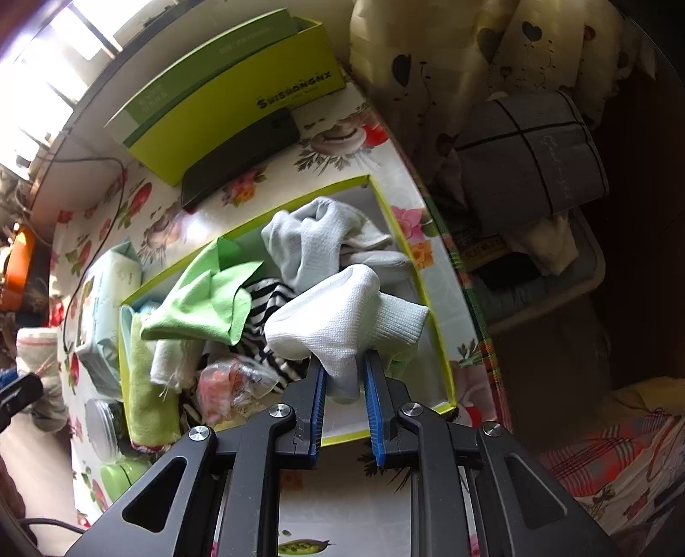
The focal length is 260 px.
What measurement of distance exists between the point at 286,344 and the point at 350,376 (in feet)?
0.11

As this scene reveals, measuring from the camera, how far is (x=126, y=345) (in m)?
0.19

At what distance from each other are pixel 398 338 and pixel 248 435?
7.6 centimetres

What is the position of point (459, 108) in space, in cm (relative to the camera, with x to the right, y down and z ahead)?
(14.1, -22.0, 23.8)

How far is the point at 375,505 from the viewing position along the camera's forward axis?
13.4 cm

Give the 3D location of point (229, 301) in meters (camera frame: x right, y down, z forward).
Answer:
(-0.071, 0.007, 0.154)

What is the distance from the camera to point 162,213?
28.4 cm

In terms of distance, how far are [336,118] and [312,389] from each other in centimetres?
26.6

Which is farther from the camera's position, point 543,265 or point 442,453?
point 543,265

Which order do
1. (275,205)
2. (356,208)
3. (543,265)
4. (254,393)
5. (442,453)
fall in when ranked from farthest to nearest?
(543,265)
(275,205)
(356,208)
(254,393)
(442,453)

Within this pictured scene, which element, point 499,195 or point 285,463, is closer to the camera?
point 285,463

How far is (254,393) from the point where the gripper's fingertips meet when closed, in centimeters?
6.0

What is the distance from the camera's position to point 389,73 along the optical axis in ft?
0.74

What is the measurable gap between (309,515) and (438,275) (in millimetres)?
196

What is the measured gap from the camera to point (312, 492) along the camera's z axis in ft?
0.48

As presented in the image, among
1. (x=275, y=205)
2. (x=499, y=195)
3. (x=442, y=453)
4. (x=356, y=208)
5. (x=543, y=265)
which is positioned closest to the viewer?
(x=442, y=453)

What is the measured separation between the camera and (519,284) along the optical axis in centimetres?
41.7

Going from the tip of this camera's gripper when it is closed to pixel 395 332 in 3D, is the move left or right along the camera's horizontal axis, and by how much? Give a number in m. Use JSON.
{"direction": "right", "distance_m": 0.023}

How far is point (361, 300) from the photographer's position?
11.4 cm

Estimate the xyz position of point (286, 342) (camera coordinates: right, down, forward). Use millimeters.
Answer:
(-26, 24, 119)

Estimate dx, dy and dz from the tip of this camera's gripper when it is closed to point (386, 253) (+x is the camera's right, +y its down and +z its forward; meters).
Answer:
(0.022, -0.056, 0.004)

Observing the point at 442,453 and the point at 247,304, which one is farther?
the point at 247,304

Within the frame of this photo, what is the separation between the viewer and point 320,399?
0.09 metres

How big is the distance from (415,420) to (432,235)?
12.7cm

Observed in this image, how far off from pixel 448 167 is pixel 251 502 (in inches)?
16.32

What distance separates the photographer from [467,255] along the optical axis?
0.45 metres

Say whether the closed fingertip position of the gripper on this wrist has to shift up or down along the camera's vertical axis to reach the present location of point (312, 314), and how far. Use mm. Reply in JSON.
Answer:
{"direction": "up", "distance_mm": 26}
